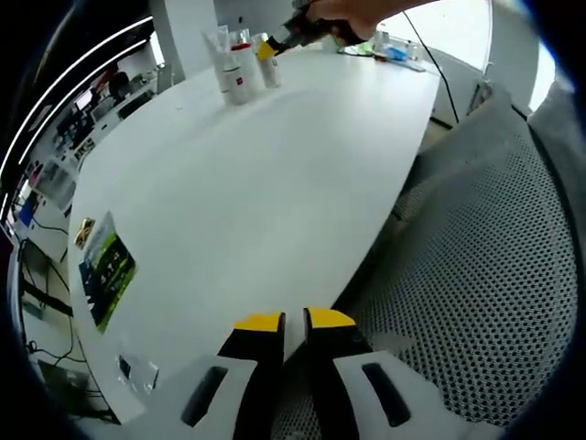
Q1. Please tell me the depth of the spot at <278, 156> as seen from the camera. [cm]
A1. Approximately 22.5 centimetres.

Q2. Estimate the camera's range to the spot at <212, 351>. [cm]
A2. Approximately 11.3 centimetres.

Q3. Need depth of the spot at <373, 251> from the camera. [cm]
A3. Approximately 15.5 centimetres.

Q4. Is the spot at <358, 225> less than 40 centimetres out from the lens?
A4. Yes.

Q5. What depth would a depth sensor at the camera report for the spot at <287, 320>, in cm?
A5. Approximately 12.6 centimetres.

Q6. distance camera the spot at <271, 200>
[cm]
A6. Approximately 18.7 centimetres.

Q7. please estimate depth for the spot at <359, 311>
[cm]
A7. Approximately 13.6 centimetres.

